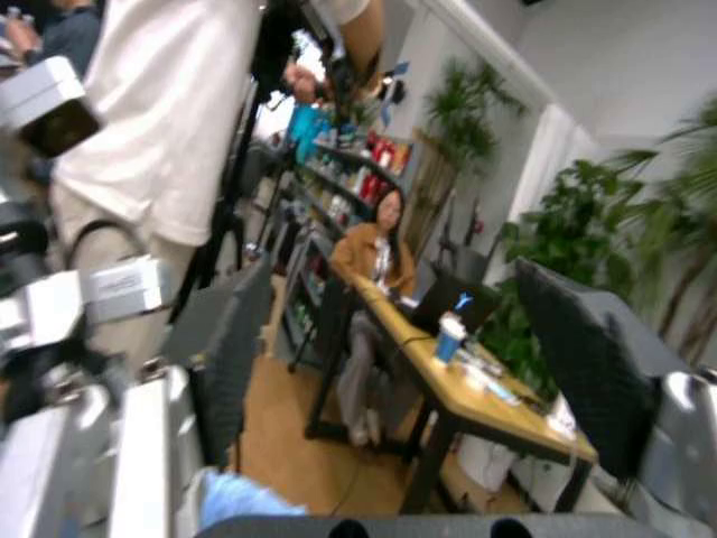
Find the depth of the spot at (x=368, y=159).
A: 2.64 metres B: 1.34 metres C: 0.68 metres
A
Could you figure out which of the spot at (x=472, y=305) and the spot at (x=505, y=274) is farther away?
A: the spot at (x=505, y=274) B: the spot at (x=472, y=305)
A
So which is further, the spot at (x=608, y=24) or the spot at (x=148, y=55)?
A: the spot at (x=148, y=55) B: the spot at (x=608, y=24)
B
